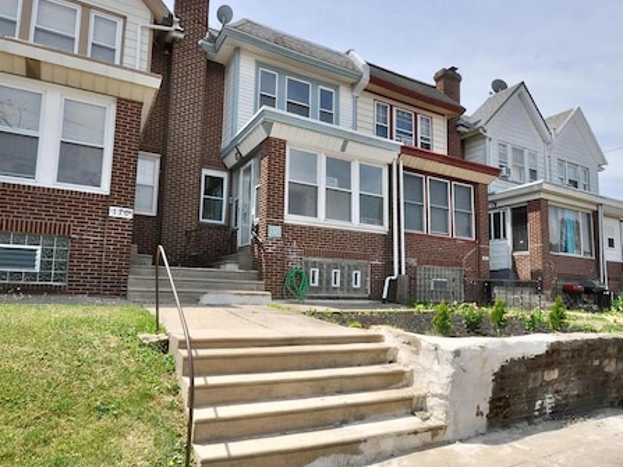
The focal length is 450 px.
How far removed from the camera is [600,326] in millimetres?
7890

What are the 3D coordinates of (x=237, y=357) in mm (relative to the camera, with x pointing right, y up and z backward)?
(-672, -1124, -4082)

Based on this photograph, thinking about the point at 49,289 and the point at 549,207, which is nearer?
the point at 49,289

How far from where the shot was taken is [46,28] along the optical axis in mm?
10094

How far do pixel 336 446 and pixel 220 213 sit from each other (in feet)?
34.1

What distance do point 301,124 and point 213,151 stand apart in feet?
12.5

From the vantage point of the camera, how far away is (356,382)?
4360mm

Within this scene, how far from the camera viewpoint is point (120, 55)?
10.8m

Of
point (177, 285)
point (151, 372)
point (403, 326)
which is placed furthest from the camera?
point (177, 285)

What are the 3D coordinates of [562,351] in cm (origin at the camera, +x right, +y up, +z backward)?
(284, -135, -519)

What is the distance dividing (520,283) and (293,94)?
35.5 ft

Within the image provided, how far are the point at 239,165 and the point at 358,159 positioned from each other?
3396mm

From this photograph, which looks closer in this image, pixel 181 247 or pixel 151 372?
pixel 151 372

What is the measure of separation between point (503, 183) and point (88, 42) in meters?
16.6

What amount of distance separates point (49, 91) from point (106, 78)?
3.53 feet

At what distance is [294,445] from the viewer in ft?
11.0

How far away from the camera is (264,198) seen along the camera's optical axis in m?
10.5

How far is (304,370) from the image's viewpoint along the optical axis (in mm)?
4433

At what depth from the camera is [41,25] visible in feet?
32.9

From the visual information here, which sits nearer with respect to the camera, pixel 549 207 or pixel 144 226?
pixel 144 226

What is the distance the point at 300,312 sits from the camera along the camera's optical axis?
740 cm

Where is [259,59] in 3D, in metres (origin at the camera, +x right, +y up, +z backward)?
(-1.56, 5.25, -13.67)

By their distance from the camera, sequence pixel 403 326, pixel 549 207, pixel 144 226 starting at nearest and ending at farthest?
1. pixel 403 326
2. pixel 144 226
3. pixel 549 207
